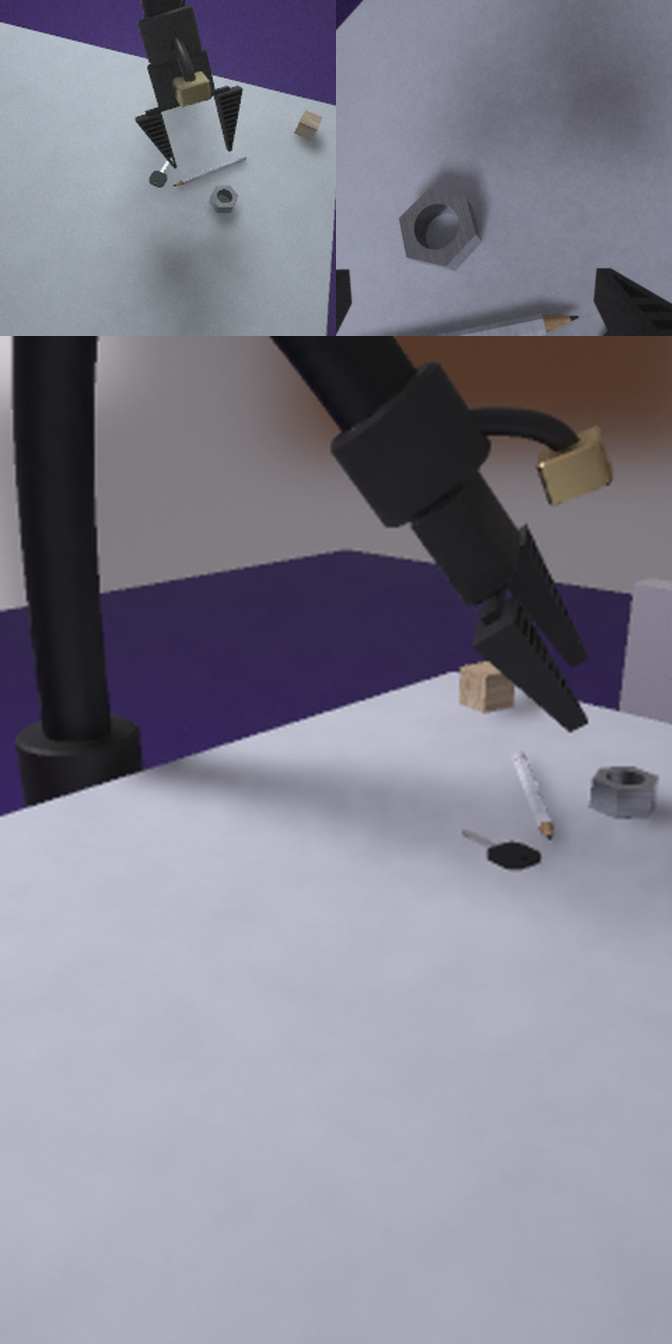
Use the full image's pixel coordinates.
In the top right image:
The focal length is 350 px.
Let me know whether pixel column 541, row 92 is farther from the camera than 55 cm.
No.
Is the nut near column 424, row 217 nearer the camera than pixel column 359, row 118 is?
Yes.
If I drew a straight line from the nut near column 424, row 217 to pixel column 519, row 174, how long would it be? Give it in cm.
6.2
